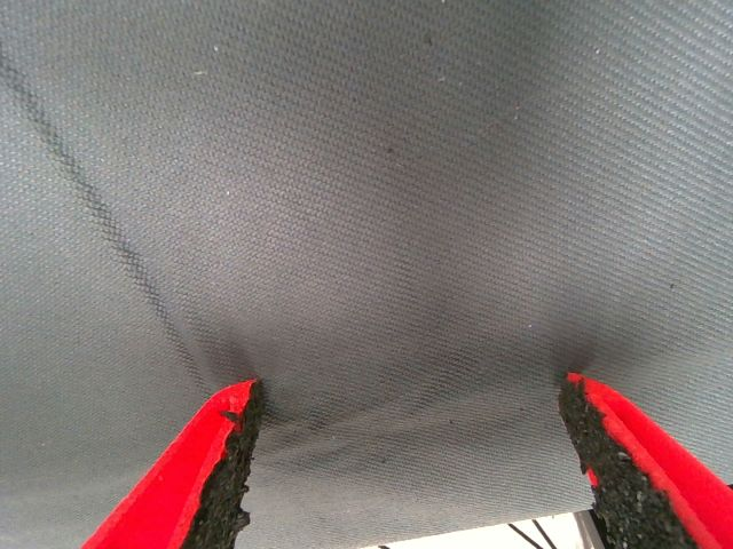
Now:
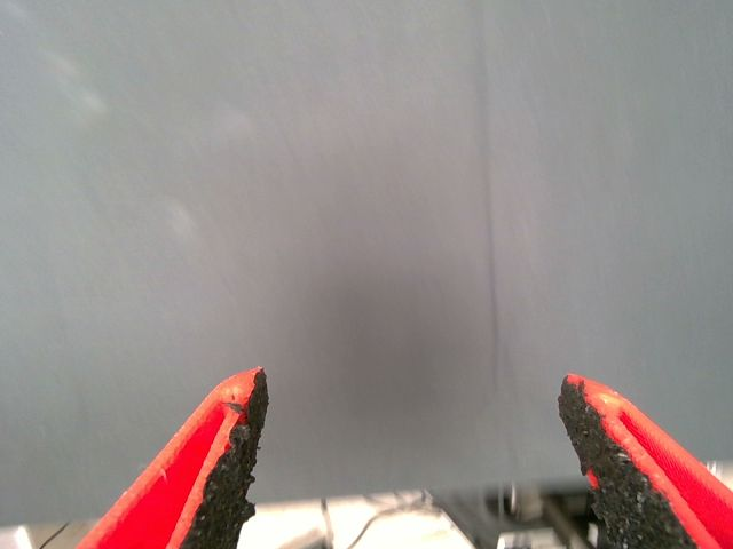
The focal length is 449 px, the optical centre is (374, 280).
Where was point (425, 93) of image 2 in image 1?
out of view
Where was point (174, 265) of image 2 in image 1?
out of view
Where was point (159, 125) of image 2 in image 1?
out of view
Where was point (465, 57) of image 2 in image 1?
out of view
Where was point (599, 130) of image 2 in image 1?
out of view
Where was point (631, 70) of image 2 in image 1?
out of view
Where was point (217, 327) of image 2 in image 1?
out of view
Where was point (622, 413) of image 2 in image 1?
on the gripper
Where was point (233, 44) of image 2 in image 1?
out of view
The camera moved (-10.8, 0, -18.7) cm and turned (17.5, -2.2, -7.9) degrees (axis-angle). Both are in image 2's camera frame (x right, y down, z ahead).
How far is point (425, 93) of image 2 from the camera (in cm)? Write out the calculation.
In image 1: out of view, so can't triangulate
Depth ~ 23.9 cm
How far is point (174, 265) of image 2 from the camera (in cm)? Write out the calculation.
In image 1: out of view, so can't triangulate
Depth ~ 25.9 cm
